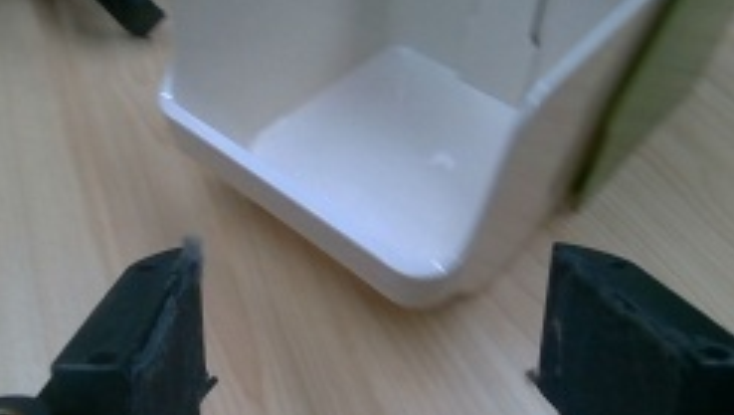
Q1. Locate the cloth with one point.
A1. I can't tell, because I don't see any cloth.

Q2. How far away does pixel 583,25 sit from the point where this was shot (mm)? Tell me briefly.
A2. In this image, the depth of pixel 583,25 is roughly 293 mm.

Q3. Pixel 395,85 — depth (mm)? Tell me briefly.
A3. Pixel 395,85 sits 341 mm from the camera.

